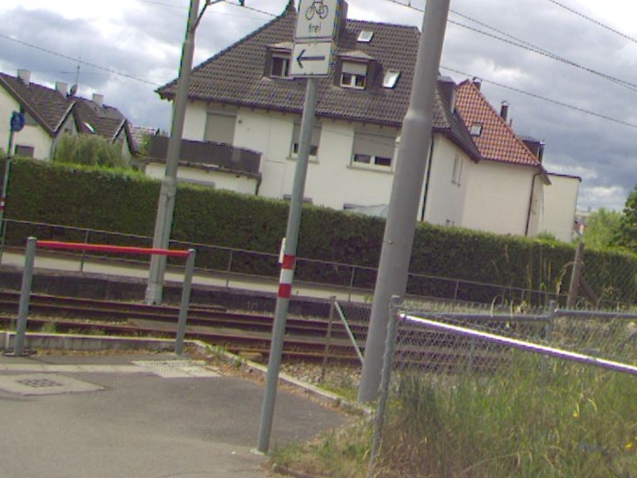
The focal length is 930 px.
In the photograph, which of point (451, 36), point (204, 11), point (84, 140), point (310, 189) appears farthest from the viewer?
point (84, 140)

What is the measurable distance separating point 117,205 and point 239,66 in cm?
1864

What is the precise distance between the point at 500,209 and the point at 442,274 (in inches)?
972

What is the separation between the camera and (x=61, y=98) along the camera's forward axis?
77152 mm

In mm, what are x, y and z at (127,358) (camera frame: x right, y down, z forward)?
(-1826, 1142, 9587)

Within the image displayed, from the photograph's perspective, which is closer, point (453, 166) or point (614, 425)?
point (614, 425)

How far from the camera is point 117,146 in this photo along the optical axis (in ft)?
226

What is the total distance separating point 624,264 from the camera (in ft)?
99.6

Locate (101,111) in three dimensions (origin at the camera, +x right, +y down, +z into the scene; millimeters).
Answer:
(-17675, -10247, 82239)

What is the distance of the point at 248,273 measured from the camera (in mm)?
24887

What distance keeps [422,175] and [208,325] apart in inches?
315

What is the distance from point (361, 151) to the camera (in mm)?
37719

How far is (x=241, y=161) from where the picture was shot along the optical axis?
37.0 metres

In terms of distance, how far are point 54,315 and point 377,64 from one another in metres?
25.4

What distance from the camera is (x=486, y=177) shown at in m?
51.3

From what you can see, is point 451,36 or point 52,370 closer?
point 52,370

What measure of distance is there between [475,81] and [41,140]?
3087 cm

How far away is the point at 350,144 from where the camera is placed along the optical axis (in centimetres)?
3774

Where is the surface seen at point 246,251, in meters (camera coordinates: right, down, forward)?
(-1.78, 0.31, 24.62)

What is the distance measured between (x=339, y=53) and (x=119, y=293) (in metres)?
14.4

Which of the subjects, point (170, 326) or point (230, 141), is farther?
point (230, 141)

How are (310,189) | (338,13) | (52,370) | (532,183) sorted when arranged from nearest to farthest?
(338,13)
(52,370)
(310,189)
(532,183)

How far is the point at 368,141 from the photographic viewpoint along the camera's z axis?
37643 mm
